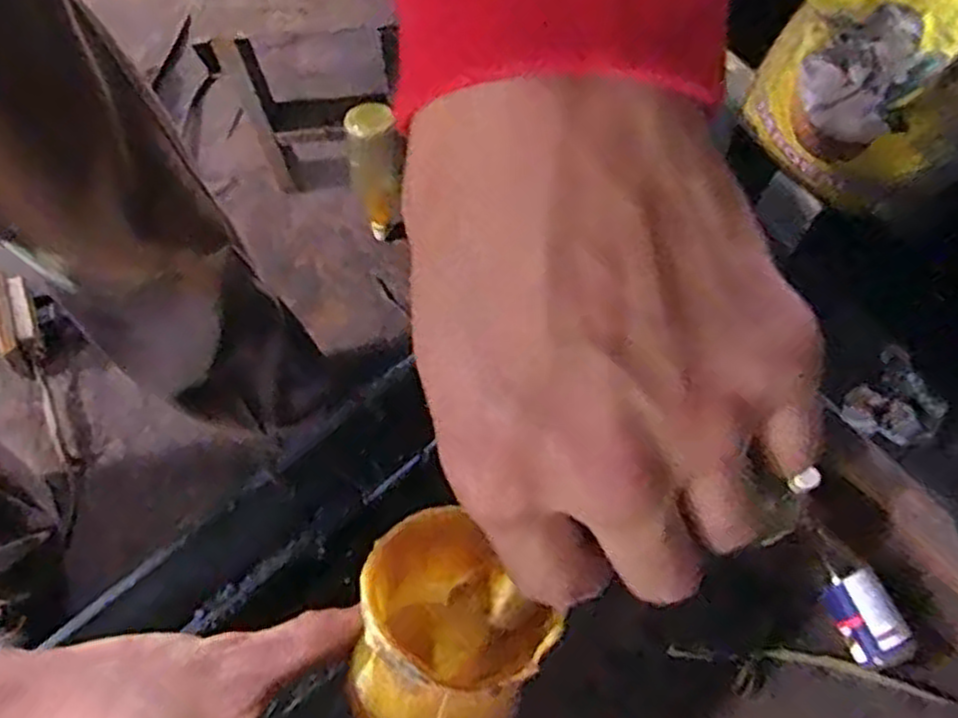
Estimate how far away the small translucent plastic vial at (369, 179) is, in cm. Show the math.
Edges: (369, 101), (384, 240)
Physical span ≈ 17.7 cm
Span in the image = √((384 − 369)² + (240 − 101)²) = 140 px
Focal length ≈ 780 px
Depth = focal length × physical span / span in the image = 780 × 17.7 / 140 = 98.6 cm
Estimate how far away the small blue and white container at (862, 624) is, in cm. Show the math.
Edges: (832, 570), (887, 668)
Physical span ≈ 11.9 cm
Span in the image = √((887 − 832)² + (668 − 570)²) = 112 px
Depth = focal length × physical span / span in the image = 780 × 11.9 / 112 = 82.9 cm
